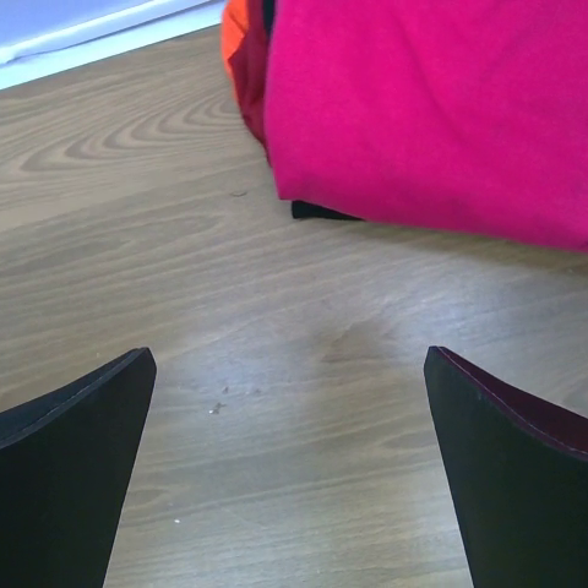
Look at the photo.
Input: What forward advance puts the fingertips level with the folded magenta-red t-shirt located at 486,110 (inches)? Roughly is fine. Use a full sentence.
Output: The gripper's remaining advance to be level with the folded magenta-red t-shirt located at 486,110 is 5 in.
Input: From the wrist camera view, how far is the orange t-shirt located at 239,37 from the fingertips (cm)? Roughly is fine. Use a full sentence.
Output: Right now, the orange t-shirt located at 239,37 is 25 cm from the gripper tips.
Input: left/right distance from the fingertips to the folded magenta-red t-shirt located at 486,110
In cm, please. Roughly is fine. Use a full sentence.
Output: The left/right displacement of the folded magenta-red t-shirt located at 486,110 relative to the tool tip is 10 cm right.
